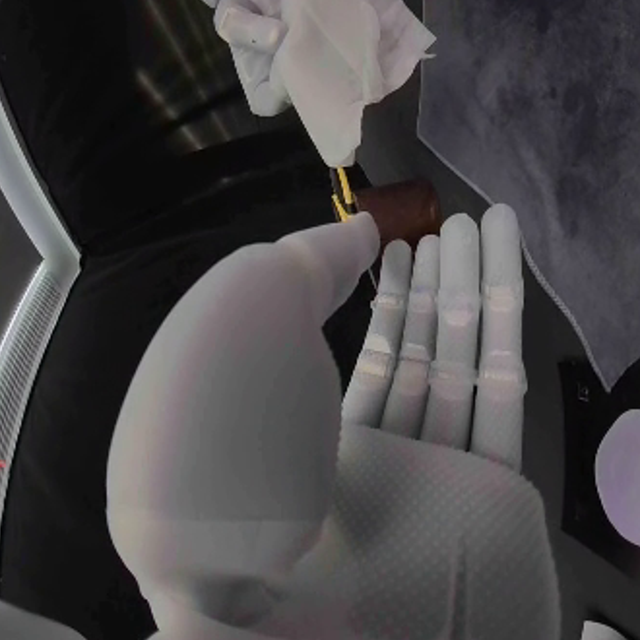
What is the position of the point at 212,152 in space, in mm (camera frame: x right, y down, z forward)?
(-480, -592, 1016)

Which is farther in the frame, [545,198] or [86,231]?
[86,231]

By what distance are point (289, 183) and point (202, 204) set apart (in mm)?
427

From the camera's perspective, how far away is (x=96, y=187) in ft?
3.06

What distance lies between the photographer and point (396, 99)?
33.6cm

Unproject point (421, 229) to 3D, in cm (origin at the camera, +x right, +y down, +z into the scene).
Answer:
(12.8, -9.0, 30.8)

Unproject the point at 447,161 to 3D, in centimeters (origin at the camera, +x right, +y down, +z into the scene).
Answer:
(14.6, -14.4, 25.9)

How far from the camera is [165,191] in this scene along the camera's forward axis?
105.4 centimetres

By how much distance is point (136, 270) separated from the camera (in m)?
1.00

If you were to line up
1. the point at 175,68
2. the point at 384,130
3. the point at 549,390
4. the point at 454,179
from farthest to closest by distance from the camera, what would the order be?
the point at 175,68 → the point at 384,130 → the point at 454,179 → the point at 549,390

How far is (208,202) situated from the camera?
1132 millimetres

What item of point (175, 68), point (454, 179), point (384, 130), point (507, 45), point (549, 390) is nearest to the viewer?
point (507, 45)

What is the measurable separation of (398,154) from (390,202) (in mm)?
133

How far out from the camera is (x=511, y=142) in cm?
16.2

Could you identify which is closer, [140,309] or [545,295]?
[545,295]

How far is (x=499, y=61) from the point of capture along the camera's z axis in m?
0.14

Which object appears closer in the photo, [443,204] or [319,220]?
[443,204]

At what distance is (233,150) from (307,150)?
1.097 feet

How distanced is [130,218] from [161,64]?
617 mm

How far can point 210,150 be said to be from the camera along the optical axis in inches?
39.68

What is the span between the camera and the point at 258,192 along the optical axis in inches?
44.18

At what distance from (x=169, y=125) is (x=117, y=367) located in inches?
32.30

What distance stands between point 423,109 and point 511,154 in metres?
0.15
